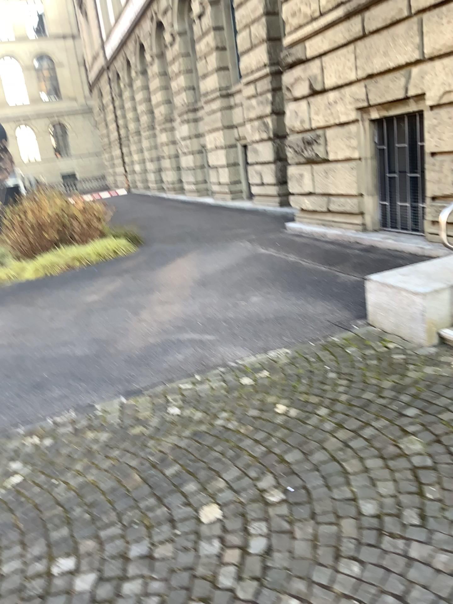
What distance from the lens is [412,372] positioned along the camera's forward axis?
3285mm

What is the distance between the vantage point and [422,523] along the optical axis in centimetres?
205

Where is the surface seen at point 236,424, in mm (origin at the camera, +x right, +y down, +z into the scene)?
(63, 769, 2984)

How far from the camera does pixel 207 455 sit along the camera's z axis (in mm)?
2723

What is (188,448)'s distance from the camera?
2.81 m

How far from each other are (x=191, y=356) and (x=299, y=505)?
1925 millimetres

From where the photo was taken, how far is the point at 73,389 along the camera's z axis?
379 centimetres

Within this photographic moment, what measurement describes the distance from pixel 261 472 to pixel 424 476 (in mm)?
764

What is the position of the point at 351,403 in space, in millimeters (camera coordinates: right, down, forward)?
(760, 651, 3023)

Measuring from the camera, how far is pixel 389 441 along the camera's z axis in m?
2.60

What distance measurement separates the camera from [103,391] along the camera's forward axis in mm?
3670

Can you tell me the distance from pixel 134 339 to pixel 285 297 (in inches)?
60.4

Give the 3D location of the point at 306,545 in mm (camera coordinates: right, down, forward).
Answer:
(328, 1006, 2023)

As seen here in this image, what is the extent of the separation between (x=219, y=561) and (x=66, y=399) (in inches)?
81.0

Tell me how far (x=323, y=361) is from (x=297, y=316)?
901 millimetres

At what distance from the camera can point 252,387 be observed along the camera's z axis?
3412 mm

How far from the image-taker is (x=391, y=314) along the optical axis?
12.7 feet

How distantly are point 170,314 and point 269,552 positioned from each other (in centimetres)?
305
